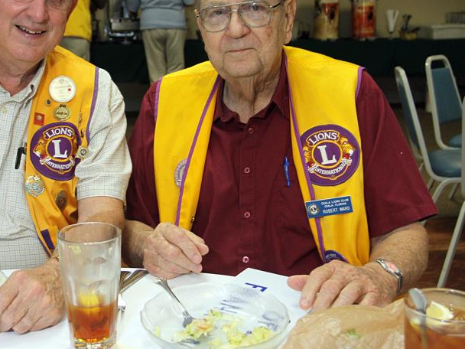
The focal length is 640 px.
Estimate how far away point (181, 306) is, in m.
1.119
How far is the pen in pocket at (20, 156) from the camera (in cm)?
167.0
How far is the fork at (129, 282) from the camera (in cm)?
128.1
